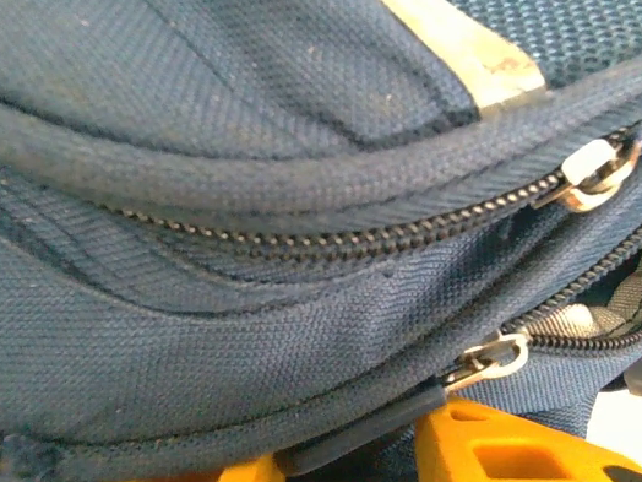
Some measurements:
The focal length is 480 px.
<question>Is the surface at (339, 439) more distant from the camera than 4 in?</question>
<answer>no</answer>
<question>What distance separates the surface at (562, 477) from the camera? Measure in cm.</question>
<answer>6.1</answer>
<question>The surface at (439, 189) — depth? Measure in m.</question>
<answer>0.055</answer>
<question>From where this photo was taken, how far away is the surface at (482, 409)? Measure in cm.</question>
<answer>7.9</answer>
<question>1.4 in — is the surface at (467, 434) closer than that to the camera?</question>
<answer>no</answer>
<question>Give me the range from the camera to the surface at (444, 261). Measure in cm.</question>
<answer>6.3</answer>
